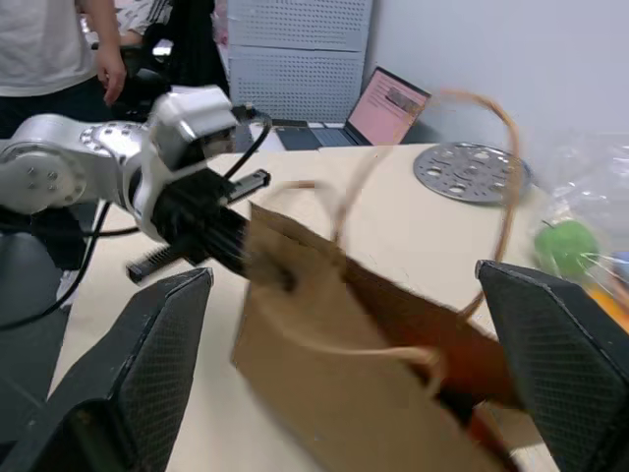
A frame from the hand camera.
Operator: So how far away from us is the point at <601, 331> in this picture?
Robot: About 7 centimetres.
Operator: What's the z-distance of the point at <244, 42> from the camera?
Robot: About 111 centimetres.
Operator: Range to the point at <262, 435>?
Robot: About 30 centimetres.
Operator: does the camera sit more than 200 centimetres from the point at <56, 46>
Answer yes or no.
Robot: No.
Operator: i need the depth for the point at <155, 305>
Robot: About 7 centimetres.
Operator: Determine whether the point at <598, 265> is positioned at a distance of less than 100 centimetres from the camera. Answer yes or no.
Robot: Yes.
